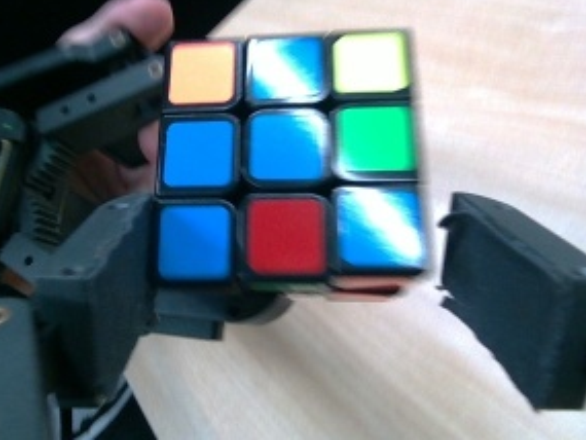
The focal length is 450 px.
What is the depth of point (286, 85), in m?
0.11
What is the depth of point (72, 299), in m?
0.06
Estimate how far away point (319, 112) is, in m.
0.11
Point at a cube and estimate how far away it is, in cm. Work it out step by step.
Location: (293, 153)
Edges: (156, 175), (417, 162)
Size in pixels = √((417 - 156)² + (175 - 162)²) = 261 px
Real size ≈ 6.1 cm
Depth = focal length · real size / size in pixels = 450 · 6.1 / 261 = 10.5 cm
